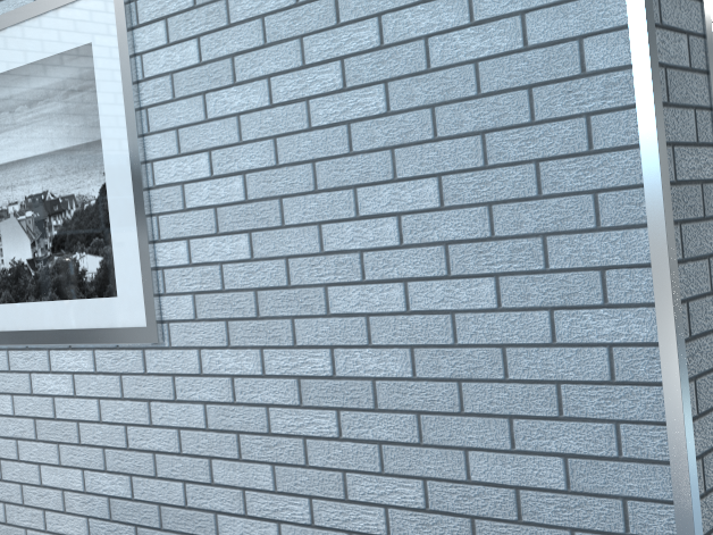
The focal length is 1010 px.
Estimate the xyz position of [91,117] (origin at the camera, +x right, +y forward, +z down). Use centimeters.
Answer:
(-74, 284, -42)

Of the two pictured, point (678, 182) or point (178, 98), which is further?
point (178, 98)

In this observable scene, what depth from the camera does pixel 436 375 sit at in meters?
2.14

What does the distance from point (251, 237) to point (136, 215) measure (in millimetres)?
430

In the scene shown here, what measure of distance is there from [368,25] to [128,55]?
82 centimetres

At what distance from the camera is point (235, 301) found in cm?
254

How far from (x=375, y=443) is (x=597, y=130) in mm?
876

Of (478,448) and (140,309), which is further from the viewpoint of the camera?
(140,309)

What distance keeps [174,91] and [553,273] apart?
119 centimetres

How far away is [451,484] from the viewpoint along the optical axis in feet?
7.01

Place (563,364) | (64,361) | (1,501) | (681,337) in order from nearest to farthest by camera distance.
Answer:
(681,337)
(563,364)
(64,361)
(1,501)

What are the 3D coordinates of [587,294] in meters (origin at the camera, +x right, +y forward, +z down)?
(0.44, 1.88, 0.05)

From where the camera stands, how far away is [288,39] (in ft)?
7.67

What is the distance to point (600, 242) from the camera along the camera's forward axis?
1.86 meters

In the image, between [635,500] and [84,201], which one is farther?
[84,201]

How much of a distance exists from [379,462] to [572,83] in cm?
95

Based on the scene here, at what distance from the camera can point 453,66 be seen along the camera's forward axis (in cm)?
204

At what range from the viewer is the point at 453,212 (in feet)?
6.80

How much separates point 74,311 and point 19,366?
1.29 feet

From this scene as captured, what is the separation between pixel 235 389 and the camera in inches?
101

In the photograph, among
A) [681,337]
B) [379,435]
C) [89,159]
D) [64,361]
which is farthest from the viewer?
[64,361]

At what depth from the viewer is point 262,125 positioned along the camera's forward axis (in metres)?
2.42

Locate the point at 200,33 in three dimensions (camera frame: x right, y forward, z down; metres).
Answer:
(-0.39, 2.54, -0.59)
